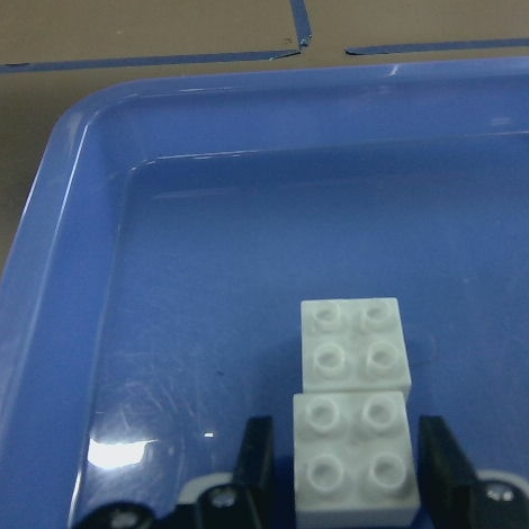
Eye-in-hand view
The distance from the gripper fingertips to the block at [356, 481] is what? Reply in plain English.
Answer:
The block at [356, 481] lies roughly 25 mm from the fingertips.
